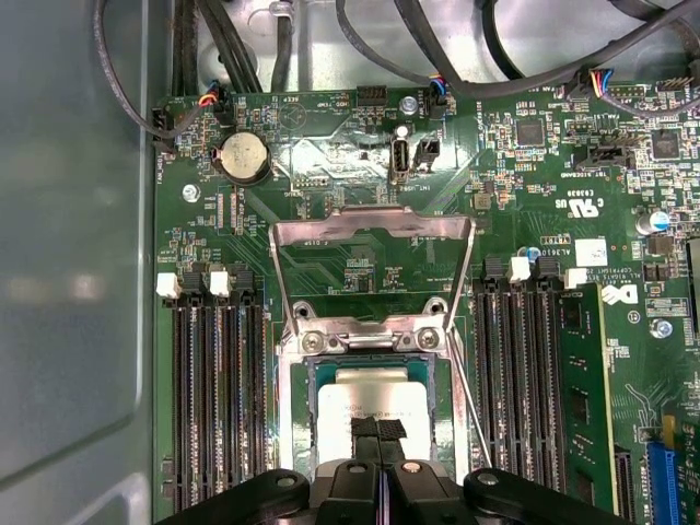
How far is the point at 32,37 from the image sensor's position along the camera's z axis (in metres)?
0.12

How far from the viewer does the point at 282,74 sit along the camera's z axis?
0.20 metres

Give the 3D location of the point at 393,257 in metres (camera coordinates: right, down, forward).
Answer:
(0.018, -0.004, 0.182)

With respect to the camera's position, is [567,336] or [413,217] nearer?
[413,217]

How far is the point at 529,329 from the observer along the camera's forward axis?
0.17 m

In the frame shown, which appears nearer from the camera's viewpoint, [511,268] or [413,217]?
[413,217]

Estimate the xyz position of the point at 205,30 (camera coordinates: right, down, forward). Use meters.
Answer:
(-0.070, -0.115, 0.207)

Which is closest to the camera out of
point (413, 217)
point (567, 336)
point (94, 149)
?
point (413, 217)

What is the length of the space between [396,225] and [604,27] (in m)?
0.17

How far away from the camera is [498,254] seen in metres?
0.18

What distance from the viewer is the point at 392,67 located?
14.9 cm

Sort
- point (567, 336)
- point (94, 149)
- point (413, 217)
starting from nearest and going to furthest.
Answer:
1. point (413, 217)
2. point (94, 149)
3. point (567, 336)

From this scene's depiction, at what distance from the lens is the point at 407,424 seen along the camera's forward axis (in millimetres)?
167

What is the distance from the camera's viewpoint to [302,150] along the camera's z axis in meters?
0.19

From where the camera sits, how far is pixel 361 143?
0.19m

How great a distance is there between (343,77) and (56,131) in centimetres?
12.5

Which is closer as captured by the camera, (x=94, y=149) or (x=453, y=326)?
(x=94, y=149)

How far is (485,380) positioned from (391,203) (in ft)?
0.27

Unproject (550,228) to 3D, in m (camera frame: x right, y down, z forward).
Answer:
(0.085, -0.017, 0.183)

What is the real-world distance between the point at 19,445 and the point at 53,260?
0.05 meters

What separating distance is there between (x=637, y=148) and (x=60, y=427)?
9.41 inches

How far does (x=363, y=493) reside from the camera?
9.5 cm

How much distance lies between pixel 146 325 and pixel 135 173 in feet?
0.20
